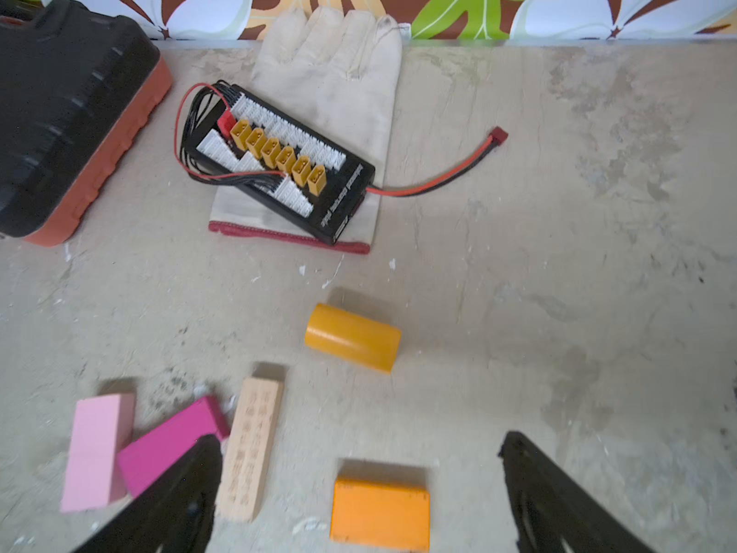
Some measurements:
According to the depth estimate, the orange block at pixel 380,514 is 18.5cm from the camera.
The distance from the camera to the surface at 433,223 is 25.8cm.
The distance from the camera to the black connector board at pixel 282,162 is 23.6cm.
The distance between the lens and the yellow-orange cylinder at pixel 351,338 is 20.1cm.
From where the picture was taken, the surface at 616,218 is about 26.2cm away.
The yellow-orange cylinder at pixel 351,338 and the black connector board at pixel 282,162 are 13.5cm apart.
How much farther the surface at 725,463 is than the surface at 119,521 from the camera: 14.5cm.
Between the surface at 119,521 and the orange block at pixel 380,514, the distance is 15.9cm.
